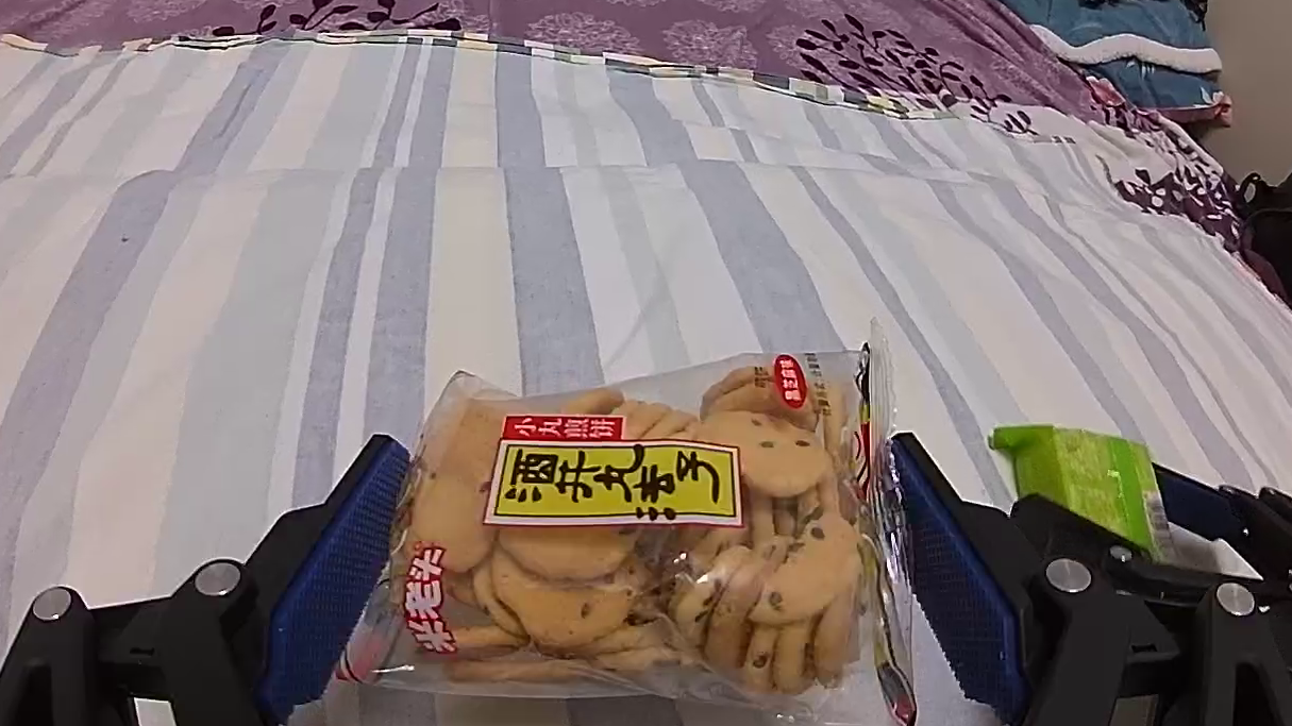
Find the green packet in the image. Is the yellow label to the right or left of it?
left

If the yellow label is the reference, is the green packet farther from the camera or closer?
farther

